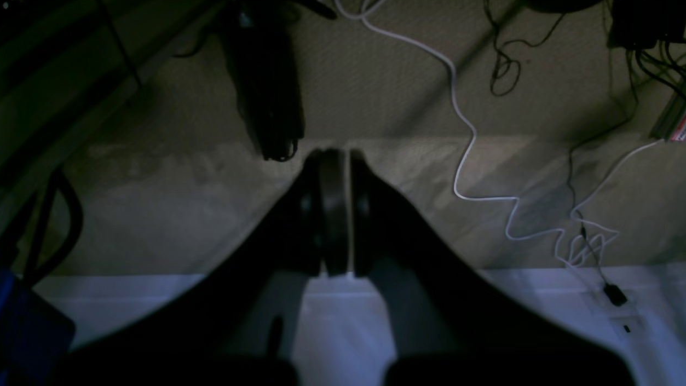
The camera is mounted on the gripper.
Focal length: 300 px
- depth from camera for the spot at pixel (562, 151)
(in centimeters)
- Approximately 79.5 centimeters
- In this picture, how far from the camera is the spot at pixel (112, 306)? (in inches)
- Approximately 39.8 inches
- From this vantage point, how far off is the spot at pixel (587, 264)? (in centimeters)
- Approximately 116.3 centimeters
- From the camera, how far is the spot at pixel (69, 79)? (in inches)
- Approximately 6.1 inches
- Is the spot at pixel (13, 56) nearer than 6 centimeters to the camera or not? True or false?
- False
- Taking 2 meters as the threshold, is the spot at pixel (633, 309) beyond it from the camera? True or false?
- False
